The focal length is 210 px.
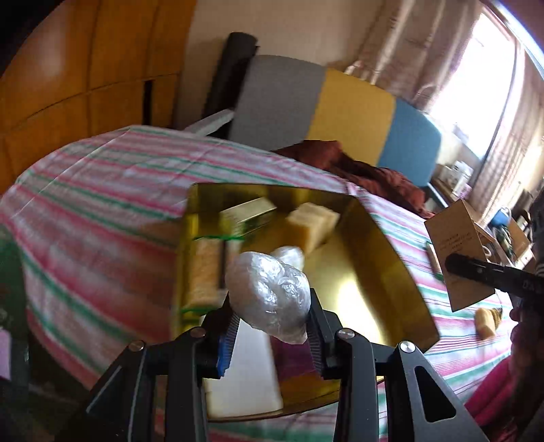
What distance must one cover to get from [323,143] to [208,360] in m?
0.676

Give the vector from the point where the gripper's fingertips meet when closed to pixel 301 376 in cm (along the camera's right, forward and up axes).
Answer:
(3.1, 3.9, -10.2)

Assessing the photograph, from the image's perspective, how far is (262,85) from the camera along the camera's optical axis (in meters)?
0.814

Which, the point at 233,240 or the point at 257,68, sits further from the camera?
the point at 257,68

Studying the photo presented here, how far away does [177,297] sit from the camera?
0.159 m

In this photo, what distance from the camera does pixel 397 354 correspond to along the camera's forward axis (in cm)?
6.1

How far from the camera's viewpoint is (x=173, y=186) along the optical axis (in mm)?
339

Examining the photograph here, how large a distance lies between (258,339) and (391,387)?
130mm

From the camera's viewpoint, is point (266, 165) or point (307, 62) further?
point (307, 62)

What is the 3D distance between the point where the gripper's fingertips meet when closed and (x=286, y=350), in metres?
0.074

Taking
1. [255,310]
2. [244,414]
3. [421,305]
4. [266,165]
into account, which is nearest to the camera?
[255,310]

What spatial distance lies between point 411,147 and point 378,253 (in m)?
0.948

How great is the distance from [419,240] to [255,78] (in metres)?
0.971

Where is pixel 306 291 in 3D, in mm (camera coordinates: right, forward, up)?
(18, 103, -28)

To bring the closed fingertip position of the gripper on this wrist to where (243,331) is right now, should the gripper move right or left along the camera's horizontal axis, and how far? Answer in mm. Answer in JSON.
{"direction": "left", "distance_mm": 23}

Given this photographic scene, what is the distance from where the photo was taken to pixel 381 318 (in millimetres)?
238

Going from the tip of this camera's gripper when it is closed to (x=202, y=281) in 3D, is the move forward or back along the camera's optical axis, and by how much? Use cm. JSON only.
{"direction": "forward", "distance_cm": 6.8}

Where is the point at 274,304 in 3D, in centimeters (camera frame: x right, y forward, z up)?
(0.2, 9.6, -3.2)

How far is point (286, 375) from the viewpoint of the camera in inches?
6.07

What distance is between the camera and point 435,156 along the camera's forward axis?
848 millimetres

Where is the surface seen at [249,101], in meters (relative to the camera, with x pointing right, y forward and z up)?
(-0.104, 0.863, 0.662)

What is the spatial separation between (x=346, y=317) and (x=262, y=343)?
121mm

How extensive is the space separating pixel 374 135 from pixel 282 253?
0.960 metres

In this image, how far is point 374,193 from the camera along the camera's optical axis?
582mm

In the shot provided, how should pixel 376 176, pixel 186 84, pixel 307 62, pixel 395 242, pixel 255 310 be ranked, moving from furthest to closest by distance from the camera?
pixel 186 84
pixel 307 62
pixel 376 176
pixel 395 242
pixel 255 310

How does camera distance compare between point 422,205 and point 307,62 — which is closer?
point 422,205

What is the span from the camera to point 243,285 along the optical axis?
0.313 feet
